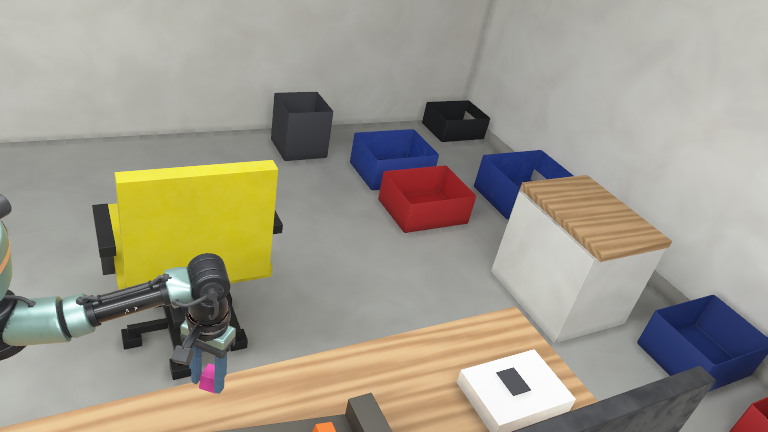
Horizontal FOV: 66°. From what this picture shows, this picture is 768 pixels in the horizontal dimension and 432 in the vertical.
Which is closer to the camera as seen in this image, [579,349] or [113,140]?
[579,349]

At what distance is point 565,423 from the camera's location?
0.858m

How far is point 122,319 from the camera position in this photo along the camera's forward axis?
99.72 inches

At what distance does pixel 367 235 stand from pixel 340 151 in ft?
3.101

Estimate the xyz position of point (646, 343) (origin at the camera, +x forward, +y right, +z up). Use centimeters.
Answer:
(292.2, 128.5, -62.4)

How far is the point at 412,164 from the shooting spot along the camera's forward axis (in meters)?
3.744

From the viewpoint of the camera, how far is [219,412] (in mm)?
1395

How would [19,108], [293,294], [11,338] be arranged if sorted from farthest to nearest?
[19,108] → [293,294] → [11,338]

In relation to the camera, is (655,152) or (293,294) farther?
(655,152)

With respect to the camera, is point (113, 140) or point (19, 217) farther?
point (113, 140)

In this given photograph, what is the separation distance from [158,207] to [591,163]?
2.749 metres

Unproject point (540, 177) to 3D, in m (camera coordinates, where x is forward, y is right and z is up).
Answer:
(4.114, 1.079, 0.265)

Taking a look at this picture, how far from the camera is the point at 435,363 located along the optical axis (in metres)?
1.637

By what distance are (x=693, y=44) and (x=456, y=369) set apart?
2.331m

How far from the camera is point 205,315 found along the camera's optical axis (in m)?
0.924

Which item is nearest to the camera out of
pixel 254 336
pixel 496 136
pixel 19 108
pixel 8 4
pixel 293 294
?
pixel 254 336

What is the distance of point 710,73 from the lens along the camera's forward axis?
9.692 ft

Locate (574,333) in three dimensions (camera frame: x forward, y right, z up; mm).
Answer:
(2903, 927, -571)

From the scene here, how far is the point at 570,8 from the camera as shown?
12.165 feet

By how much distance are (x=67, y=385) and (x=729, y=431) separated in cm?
272.2

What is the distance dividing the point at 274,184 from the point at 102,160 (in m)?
2.013

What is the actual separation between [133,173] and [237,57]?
7.213ft

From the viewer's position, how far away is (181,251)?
6.387ft
